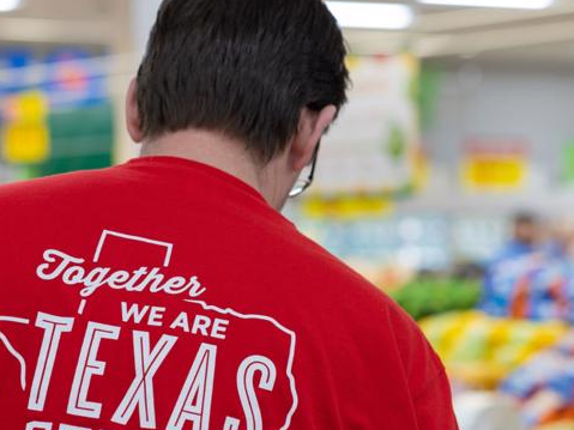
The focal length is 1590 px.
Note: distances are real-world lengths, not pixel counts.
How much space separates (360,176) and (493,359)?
109 centimetres

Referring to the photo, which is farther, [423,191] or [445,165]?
[445,165]

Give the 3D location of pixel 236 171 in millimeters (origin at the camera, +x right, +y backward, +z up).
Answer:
(-47, -1500, 41)

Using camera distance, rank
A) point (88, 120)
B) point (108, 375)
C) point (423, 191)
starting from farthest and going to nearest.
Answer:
point (423, 191) → point (88, 120) → point (108, 375)

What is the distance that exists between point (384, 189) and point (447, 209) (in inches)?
438

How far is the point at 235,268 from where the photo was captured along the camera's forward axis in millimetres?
1417

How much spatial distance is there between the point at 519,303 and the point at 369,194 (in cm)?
86

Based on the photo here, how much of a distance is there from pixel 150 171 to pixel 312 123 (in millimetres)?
172

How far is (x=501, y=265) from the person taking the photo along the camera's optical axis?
304 inches

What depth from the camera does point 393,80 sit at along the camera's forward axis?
7270 mm

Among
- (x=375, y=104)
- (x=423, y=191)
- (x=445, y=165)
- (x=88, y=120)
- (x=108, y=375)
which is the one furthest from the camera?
(x=445, y=165)

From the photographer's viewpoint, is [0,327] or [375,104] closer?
[0,327]

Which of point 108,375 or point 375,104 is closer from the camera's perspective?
point 108,375

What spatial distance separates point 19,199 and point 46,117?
8785 millimetres

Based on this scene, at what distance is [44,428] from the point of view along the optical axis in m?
1.37

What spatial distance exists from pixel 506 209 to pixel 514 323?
1132 centimetres

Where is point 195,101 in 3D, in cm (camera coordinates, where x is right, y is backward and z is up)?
(-9, -150, 11)

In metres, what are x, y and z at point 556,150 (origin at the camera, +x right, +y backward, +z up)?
(4.35, -25.74, 1.04)

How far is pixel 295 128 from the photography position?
5.01ft

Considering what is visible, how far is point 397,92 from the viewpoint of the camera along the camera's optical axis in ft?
23.9

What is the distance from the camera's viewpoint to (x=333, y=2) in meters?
9.87

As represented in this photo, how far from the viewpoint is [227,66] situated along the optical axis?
1.48 m

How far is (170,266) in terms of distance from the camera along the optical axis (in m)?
1.41
